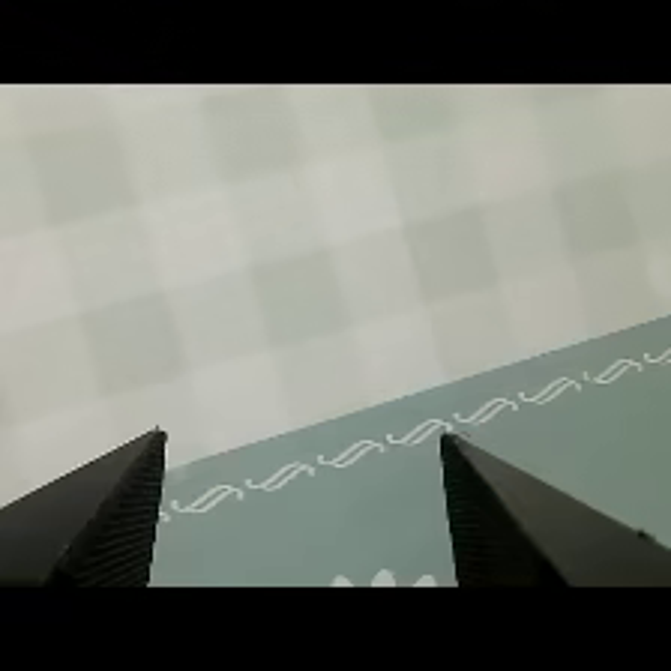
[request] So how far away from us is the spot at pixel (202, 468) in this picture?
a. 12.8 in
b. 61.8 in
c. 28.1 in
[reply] a.
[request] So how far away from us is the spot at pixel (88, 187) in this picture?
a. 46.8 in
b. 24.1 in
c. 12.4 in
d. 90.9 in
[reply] c.
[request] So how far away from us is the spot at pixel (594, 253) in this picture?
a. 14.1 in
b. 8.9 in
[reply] a.
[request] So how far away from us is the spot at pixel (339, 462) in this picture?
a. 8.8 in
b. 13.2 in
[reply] b.
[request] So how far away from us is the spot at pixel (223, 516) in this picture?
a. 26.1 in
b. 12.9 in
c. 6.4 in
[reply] b.
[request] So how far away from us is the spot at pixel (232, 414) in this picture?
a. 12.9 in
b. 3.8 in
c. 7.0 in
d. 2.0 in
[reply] a.
